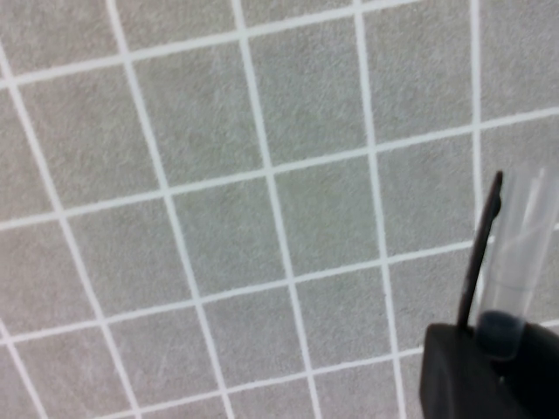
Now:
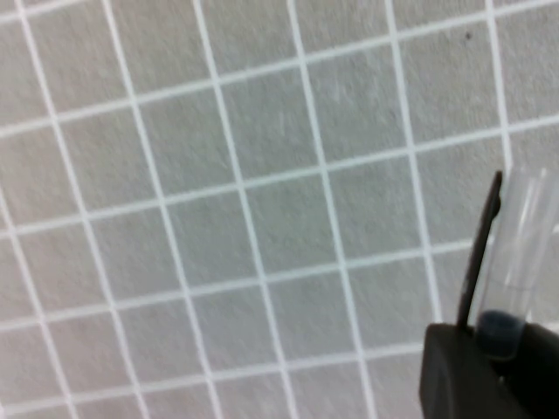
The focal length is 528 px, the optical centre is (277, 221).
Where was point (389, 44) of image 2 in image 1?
out of view
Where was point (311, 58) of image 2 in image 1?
out of view
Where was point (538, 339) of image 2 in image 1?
on the gripper
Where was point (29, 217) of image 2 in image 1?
out of view
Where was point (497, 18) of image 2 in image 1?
out of view
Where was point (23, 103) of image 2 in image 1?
out of view
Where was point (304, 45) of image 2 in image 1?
out of view
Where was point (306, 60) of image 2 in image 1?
out of view
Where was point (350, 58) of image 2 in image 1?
out of view
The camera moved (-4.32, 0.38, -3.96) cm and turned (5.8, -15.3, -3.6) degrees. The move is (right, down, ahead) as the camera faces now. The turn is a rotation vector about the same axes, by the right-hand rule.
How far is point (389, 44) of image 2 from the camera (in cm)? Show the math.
Same point in image 1: out of view, so can't triangulate
Depth by eye ≈ 21.5 cm
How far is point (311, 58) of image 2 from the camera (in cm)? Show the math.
Same point in image 1: out of view, so can't triangulate
Depth by eye ≈ 22.2 cm
